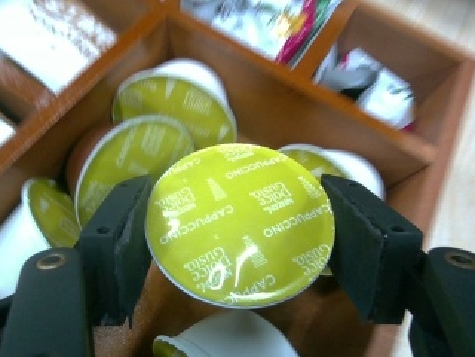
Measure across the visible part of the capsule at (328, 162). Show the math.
Actual size ≈ 4.2 cm
Opposite edges: (281, 147), (380, 180)
Size in pixels = sqrt((380 - 281)^2 + (180 - 147)^2) = 104 px
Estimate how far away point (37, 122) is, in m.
0.105
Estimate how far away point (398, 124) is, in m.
0.146
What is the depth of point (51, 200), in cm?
10.8
